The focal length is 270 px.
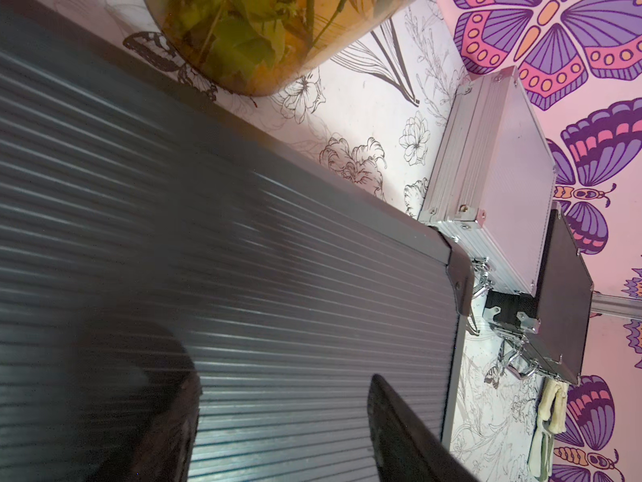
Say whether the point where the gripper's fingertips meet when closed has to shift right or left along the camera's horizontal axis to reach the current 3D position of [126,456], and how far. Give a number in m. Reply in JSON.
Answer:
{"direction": "left", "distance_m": 0.031}

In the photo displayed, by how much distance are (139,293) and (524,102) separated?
18.65 inches

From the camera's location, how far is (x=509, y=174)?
0.362 m

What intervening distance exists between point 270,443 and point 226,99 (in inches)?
7.92

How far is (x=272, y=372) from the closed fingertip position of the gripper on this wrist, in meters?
0.017

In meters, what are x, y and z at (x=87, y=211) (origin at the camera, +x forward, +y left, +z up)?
(0.070, 0.068, 0.008)

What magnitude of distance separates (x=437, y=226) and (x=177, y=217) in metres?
0.317

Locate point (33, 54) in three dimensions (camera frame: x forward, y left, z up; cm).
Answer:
(6.1, 7.7, 4.7)

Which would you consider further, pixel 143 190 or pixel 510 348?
pixel 510 348

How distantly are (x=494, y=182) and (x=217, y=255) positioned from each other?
0.342m

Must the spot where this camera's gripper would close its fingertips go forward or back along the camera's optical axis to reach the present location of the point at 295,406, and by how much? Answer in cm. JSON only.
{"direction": "forward", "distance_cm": 2.3}

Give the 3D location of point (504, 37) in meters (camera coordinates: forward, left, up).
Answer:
(0.414, -0.253, 0.268)

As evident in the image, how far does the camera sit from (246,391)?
0.103 m

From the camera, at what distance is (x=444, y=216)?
33.3cm

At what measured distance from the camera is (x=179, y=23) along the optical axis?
154 millimetres

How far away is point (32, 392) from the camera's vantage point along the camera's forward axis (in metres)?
0.063

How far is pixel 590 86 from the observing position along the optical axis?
42.9 centimetres

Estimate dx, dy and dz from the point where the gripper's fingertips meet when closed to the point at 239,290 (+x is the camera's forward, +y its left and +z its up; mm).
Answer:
(4, 18, 31)

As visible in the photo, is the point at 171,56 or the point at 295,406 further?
the point at 171,56

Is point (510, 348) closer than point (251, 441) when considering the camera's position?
No

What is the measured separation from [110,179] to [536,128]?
0.507 m

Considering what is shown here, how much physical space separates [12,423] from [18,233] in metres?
0.047

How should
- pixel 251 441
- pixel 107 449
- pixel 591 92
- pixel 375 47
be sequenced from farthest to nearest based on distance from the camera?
pixel 591 92 > pixel 375 47 > pixel 251 441 > pixel 107 449

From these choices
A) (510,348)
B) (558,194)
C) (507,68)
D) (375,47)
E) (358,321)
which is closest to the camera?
(358,321)

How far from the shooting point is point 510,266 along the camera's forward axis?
1.217 feet

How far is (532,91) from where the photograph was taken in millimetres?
457

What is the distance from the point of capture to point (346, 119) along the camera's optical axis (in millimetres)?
268
